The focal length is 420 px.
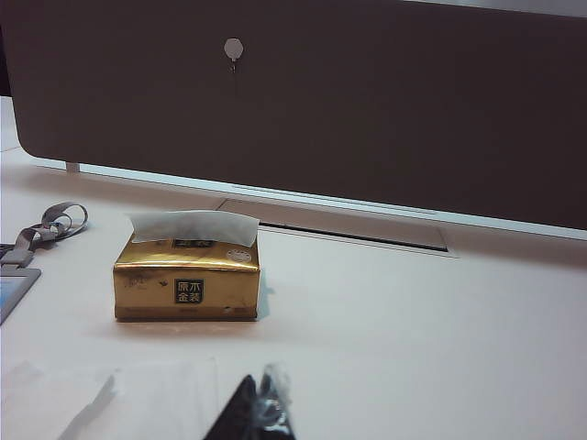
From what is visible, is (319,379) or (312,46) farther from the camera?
(312,46)

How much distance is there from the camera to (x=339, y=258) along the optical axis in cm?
57.0

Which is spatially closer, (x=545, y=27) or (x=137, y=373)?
(x=137, y=373)

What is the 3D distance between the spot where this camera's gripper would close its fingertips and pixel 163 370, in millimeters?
283

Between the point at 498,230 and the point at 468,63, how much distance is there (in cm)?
28.5

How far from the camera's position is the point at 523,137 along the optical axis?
2.181ft

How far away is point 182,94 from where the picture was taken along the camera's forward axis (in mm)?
712

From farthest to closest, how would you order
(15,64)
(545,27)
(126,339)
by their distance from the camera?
1. (15,64)
2. (545,27)
3. (126,339)

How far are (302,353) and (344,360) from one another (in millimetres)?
39

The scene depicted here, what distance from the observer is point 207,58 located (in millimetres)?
684

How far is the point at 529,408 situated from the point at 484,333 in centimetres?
10.1

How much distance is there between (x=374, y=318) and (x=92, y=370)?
0.270 m

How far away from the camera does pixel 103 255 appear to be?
514 millimetres

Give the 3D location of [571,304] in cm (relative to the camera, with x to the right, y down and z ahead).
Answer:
(33.4, 10.5, 51.2)

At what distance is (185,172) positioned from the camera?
2.515 ft

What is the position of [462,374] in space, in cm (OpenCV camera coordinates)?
(14.7, 14.0, 37.7)

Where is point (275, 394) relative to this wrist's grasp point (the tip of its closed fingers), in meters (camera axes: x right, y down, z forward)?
(-0.009, 0.099, 0.228)

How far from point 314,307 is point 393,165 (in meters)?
0.350

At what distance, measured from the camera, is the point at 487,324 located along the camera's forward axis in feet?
1.495

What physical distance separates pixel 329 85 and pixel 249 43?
143 millimetres

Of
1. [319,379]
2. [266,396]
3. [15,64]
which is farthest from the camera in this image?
[15,64]

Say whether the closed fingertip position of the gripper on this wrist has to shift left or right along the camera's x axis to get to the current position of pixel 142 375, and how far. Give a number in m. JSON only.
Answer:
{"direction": "left", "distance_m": 0.117}

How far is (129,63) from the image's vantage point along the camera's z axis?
0.704 metres

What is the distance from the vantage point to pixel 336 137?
0.704m

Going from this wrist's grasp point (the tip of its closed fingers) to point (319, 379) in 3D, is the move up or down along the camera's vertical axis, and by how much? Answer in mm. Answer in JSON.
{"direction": "down", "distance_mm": 99}

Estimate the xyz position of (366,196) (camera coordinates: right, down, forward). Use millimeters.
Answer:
(120, -39, 740)

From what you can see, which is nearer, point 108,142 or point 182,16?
point 182,16
